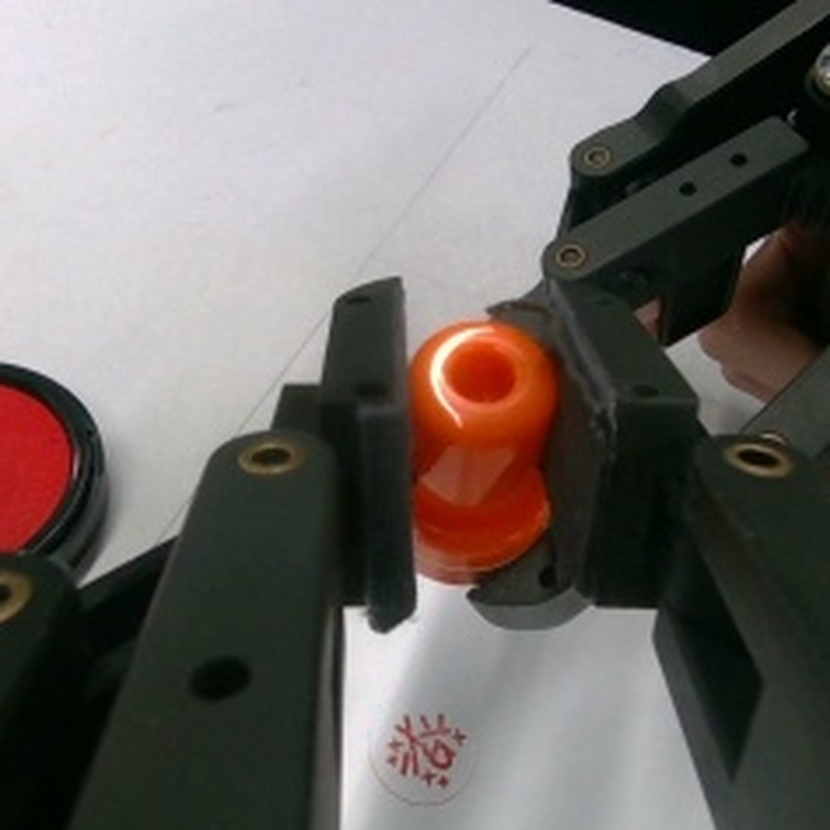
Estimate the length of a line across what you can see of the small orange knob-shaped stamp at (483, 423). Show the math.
Physical span ≈ 3.3 cm
Endpoints: (483, 323), (483, 572)
Span in the image = 572 − 323 = 249 px
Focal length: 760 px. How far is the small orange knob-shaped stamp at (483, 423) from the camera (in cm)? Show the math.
Distance = focal length × physical span / span in the image = 760 × 3.3 / 249 = 10.1 cm
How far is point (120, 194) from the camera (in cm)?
25.5
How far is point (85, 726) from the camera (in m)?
0.060
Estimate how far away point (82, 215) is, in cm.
24.5
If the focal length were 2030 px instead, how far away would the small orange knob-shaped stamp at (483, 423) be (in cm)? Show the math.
Distance = focal length × physical span / span in the image = 2030 × 3.3 / 249 = 26.9 cm
